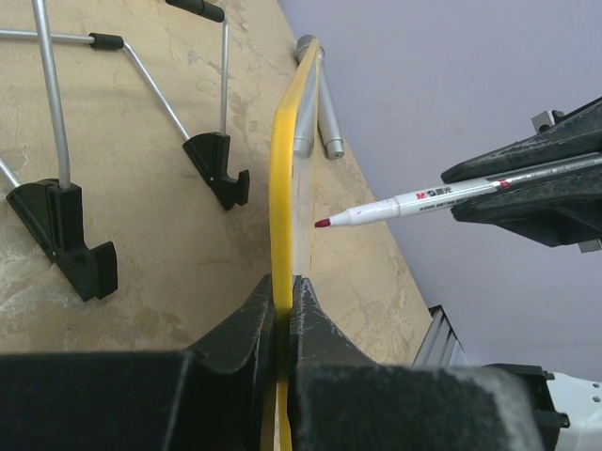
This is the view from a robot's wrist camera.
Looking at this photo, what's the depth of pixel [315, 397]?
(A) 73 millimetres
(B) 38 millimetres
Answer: (B) 38 millimetres
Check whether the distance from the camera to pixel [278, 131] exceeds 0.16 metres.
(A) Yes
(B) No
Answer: (B) No
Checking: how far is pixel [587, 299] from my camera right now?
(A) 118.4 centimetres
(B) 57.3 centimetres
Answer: (B) 57.3 centimetres
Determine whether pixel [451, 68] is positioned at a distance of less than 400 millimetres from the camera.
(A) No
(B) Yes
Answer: (A) No
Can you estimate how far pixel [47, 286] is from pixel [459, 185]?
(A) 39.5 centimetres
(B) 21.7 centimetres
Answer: (B) 21.7 centimetres
